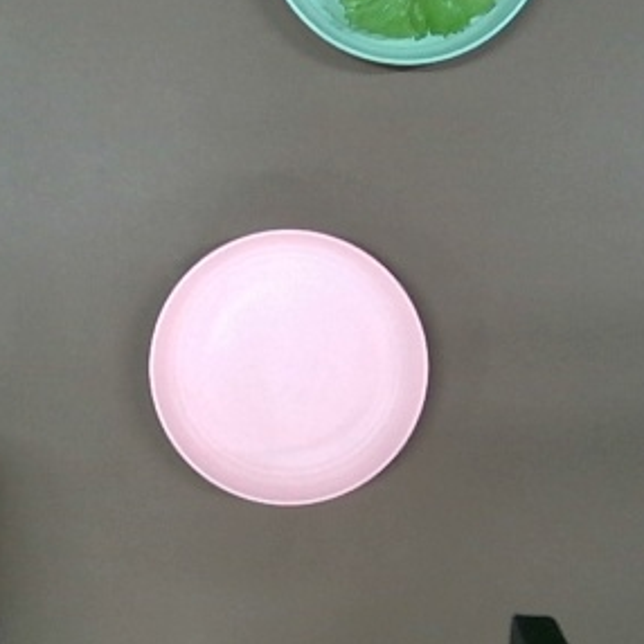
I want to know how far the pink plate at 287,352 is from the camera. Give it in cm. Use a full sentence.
The pink plate at 287,352 sits 64.0 cm from the camera.
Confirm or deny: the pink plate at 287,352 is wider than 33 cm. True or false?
false
